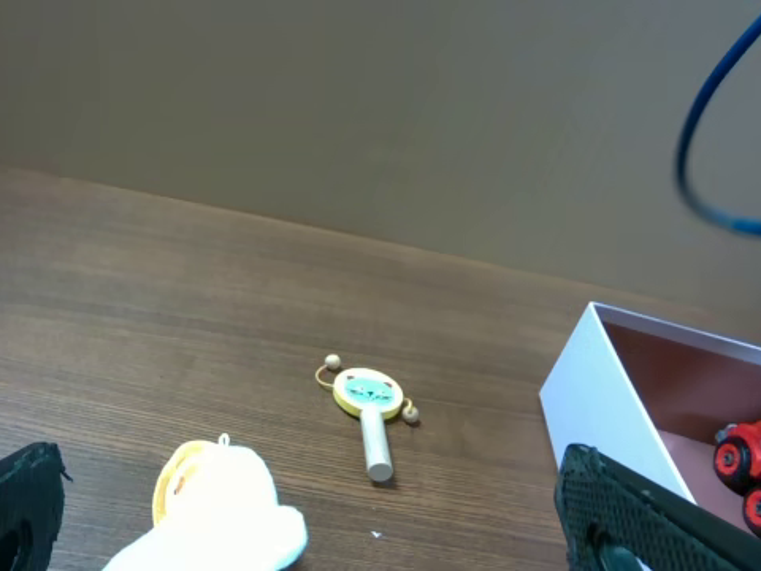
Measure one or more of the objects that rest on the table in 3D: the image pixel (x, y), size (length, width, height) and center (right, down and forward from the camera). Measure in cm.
1. rattle drum toy: [370, 395], [9.8, 5.9, 1.7], [-0.1, 8.8, 35.0] cm

